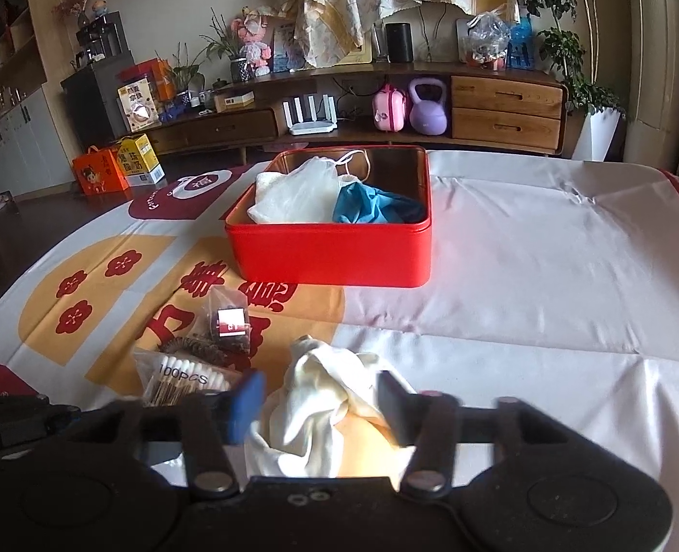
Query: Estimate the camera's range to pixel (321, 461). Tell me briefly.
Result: From where the picture was taken, pixel (321, 461) is about 15.3 cm away.
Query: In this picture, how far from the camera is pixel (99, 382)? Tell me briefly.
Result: In this image, the depth of pixel (99, 382) is roughly 25.3 cm.
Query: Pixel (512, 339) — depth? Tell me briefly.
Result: Pixel (512, 339) lies at roughly 24.7 cm from the camera.
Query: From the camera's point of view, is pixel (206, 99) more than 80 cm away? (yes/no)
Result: yes
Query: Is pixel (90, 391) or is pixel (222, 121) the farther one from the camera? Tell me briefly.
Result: Between pixel (90, 391) and pixel (222, 121), the greater distance from the camera belongs to pixel (222, 121).
